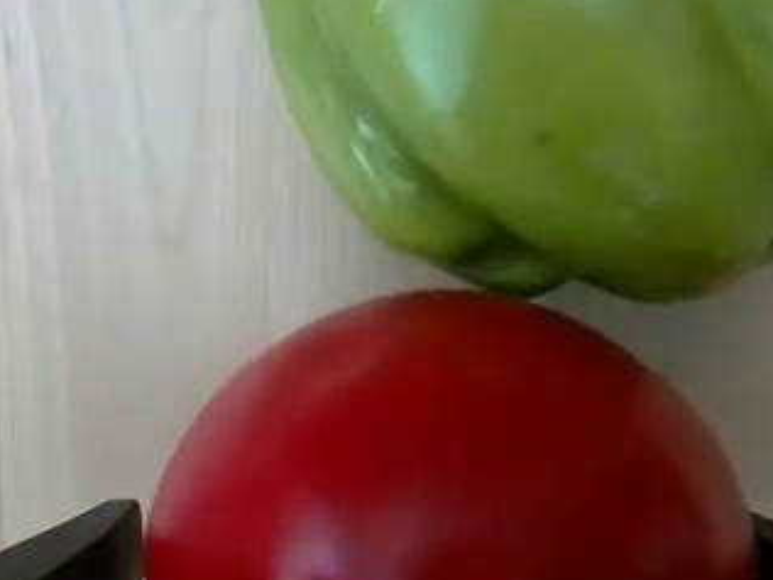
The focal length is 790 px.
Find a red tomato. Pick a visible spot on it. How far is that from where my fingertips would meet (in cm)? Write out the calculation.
Where the fingertips would meet: at (430, 538), depth: about 11.0 cm
Red tomato: at (451, 561), depth: about 7.2 cm
Ahead = object depth - fingertip depth = 7.2 - 11.0 = -3.8 cm
Right of the fingertips: about -0.1 cm
Down from the fingertips: about -0.4 cm
Straight-line distance = sqrt(ahead^2 + right^2 + down^2) = sqrt((-3.8)^2 + (-0.1)^2 + (-0.4)^2) = 3.8 cm
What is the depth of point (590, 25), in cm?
7.0
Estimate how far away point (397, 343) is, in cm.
8.4
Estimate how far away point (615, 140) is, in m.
0.074
